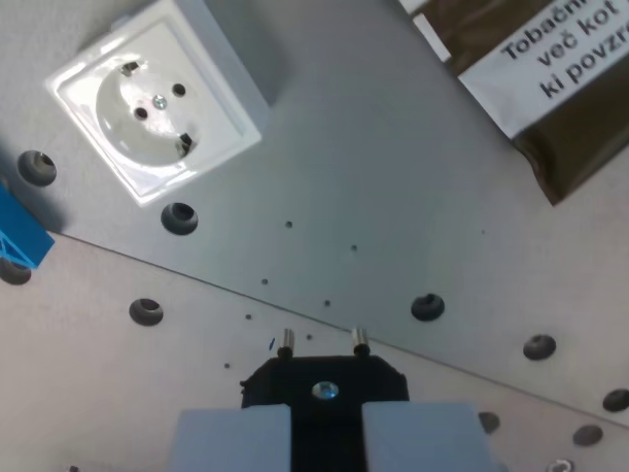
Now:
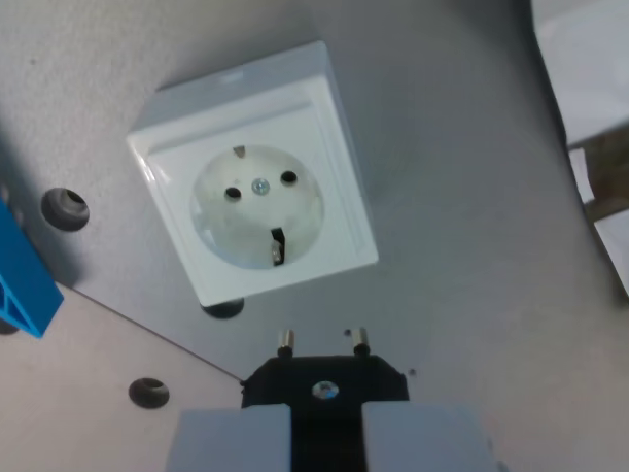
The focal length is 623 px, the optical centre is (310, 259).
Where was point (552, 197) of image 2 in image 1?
[418, 64]
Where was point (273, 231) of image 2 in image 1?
[181, 137]
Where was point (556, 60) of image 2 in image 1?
out of view
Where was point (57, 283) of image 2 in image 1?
[47, 231]
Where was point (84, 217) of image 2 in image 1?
[55, 173]
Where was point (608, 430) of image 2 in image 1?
[542, 264]
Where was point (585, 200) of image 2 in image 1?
[443, 59]
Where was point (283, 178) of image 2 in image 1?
[175, 91]
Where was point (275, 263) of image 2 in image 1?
[180, 156]
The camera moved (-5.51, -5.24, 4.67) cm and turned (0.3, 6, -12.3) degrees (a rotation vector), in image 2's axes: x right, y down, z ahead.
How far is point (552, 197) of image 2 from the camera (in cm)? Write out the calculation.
Same point in image 1: (418, 64)
Lens distortion: small
Without the rotation = (418, 64) rotated by (-0.3, -6, 12.3) degrees = (390, 91)
Disparity in x = 390 - 552 = -162 px
Pixels from centre = 390 - 310 = 80 px
Depth = (focal length * move right - pixels from centre * move ahead) / disparity = (623 * (-5.51) - 80 * 4.67) / (-162) = (-3432.73 - 373.6) / (-162) = -3806.33 / (-162) = 23.5 cm
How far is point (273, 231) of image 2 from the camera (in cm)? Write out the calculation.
Same point in image 1: (181, 137)
Lens distortion: small
Without the rotation = (181, 137) rotated by (-0.3, -6, 12.3) degrees = (142, 105)
Disparity in x = 142 - 273 = -131 px
Pixels from centre = 142 - 310 = -168 px
Depth = (focal length * move right - pixels from centre * move ahead) / disparity = (623 * (-5.51) - (-168) * 4.67) / (-131) = (-3432.73 - (-784.56)) / (-131) = -2648.17 / (-131) = 20.2 cm
